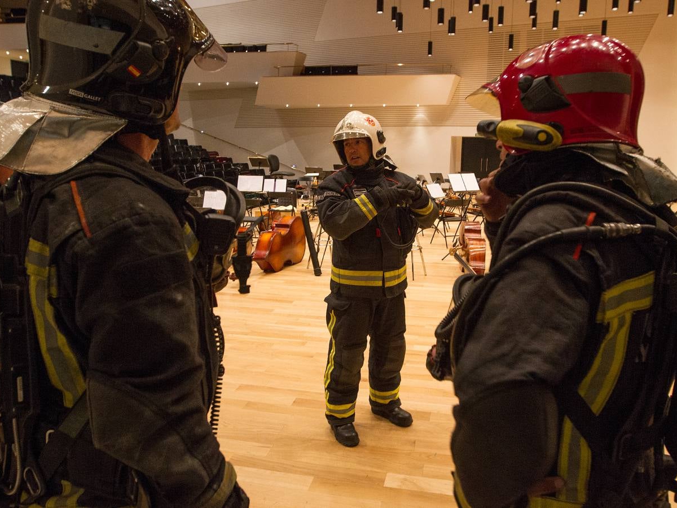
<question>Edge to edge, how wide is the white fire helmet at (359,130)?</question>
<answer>Probably around 0.28 m.</answer>
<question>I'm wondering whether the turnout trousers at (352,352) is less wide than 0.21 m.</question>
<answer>No.</answer>
